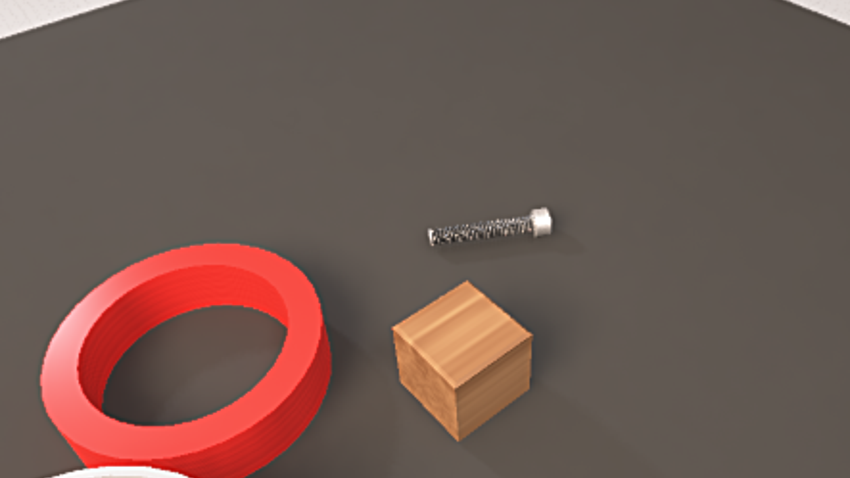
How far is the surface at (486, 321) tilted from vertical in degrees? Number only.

90

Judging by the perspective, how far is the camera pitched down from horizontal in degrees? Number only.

43

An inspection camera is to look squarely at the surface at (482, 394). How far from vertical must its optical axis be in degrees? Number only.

90

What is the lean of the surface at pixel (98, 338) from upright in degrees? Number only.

1

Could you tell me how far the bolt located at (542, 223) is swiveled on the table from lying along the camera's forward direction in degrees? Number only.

86

